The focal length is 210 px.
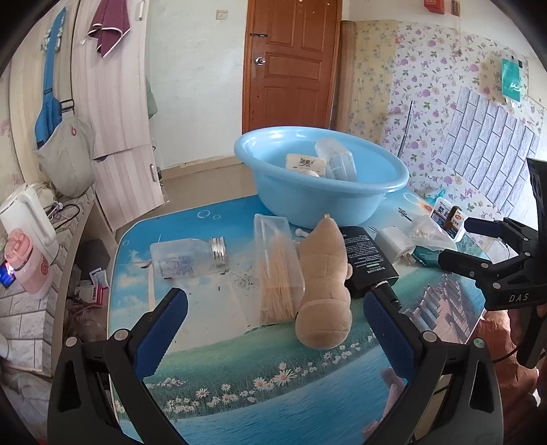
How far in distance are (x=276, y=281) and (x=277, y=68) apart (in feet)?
5.684

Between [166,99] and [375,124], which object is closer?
[166,99]

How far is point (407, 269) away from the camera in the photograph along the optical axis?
22.6 centimetres

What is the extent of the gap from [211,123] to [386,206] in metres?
1.464

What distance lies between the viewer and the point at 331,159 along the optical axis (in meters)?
0.220

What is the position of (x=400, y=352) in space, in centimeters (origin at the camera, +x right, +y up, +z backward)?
(5.0, -4.9, -6.2)

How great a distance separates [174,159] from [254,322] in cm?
159.1

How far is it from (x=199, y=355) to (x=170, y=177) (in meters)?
1.626

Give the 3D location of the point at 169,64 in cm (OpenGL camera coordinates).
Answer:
(-71.0, 110.5, -94.8)

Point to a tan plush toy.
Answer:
[325, 284]

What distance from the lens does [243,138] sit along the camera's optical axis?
0.935 feet

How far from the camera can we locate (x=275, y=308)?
14.9cm

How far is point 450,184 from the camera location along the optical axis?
102.8cm

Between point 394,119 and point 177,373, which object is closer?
point 177,373

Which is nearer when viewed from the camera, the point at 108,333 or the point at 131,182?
the point at 108,333

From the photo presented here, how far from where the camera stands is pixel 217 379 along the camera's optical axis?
0.130 m

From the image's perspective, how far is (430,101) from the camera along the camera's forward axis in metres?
0.935

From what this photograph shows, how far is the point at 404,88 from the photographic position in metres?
1.069

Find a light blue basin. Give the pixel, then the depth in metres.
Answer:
[321,181], 0.184 metres

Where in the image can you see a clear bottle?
[186,258]

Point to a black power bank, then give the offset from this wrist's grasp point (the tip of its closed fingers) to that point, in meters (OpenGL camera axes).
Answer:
[368,260], offset (0.099, 0.002, -0.075)
